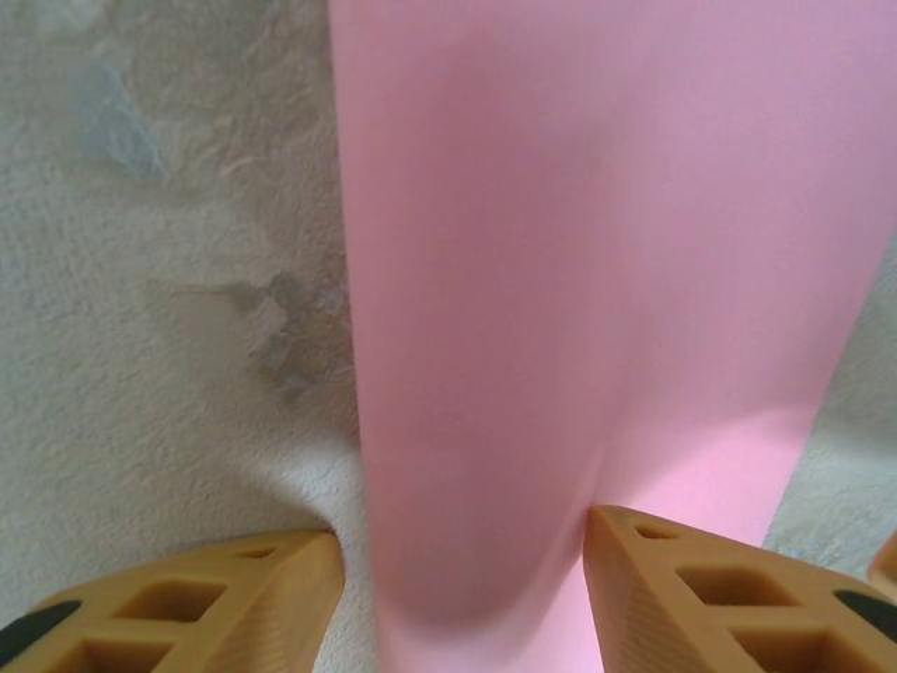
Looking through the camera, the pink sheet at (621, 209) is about 7 centimeters away.
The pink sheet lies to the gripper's right.
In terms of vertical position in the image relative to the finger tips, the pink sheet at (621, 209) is further up.
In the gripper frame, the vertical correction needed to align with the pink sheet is 6 centimeters up.
